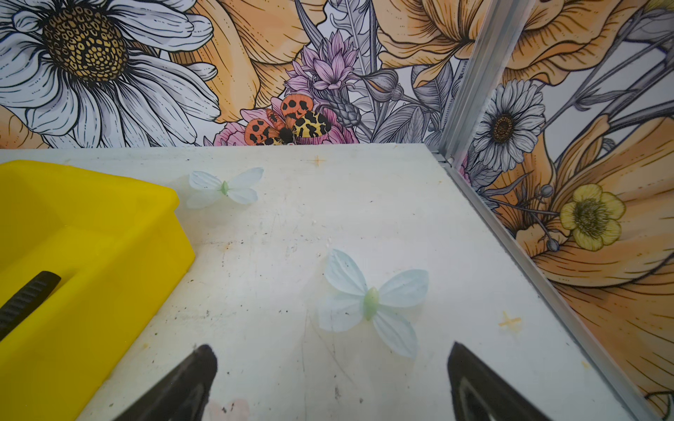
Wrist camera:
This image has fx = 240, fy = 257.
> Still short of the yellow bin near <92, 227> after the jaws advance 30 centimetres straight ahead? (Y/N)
N.
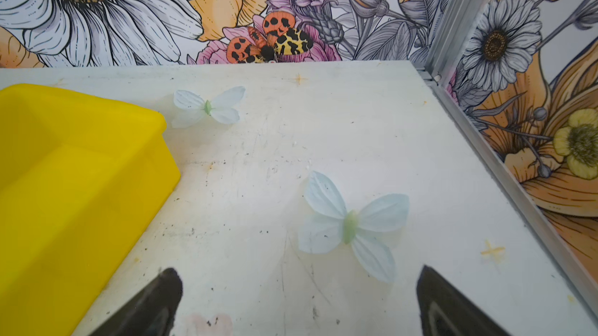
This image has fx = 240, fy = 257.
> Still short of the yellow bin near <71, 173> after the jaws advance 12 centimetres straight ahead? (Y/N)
Y.
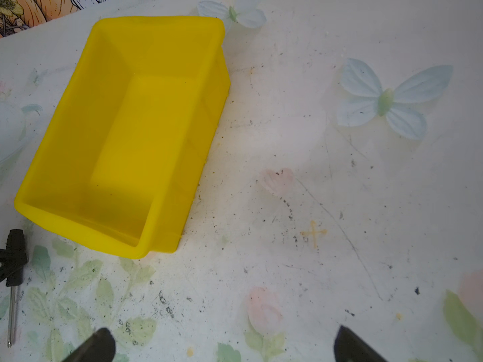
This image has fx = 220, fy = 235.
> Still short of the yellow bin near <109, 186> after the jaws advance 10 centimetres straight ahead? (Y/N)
Y.
